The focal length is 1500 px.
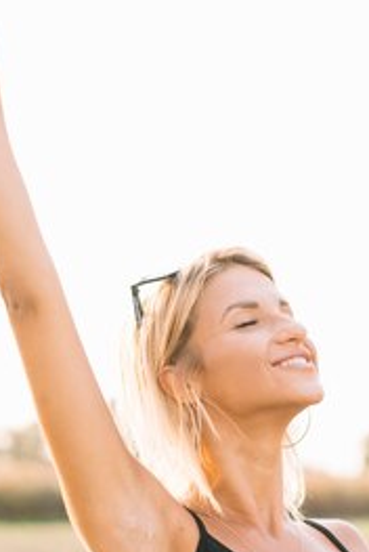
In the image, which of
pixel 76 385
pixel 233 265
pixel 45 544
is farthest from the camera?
pixel 45 544

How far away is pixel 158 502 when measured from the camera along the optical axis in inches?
88.7

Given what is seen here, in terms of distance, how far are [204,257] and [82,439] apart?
53cm

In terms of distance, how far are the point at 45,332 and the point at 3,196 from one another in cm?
21

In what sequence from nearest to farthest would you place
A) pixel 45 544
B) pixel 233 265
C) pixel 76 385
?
pixel 76 385
pixel 233 265
pixel 45 544

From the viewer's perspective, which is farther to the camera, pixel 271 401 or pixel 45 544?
pixel 45 544

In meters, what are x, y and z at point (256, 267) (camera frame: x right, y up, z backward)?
(0.13, 0.01, -2.61)

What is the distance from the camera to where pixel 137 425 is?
2539 mm

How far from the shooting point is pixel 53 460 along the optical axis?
2.20m

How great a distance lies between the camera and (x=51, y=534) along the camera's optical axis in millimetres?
19366

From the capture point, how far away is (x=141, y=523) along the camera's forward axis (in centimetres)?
221

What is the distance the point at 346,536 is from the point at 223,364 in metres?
0.42

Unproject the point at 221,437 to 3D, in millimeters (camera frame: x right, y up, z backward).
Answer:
(61, -268, -2480)

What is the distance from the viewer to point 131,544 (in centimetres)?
219

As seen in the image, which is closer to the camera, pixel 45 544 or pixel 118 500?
pixel 118 500

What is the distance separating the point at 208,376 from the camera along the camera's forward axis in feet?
8.10

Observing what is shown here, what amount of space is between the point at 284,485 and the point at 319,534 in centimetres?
11

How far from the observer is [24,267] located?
2.19 meters

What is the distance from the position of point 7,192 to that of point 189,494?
613 millimetres

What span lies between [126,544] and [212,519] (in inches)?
8.9

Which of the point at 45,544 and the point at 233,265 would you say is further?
the point at 45,544

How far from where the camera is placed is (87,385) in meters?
2.19

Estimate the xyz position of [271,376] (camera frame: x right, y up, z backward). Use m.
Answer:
(0.14, -0.16, -2.41)
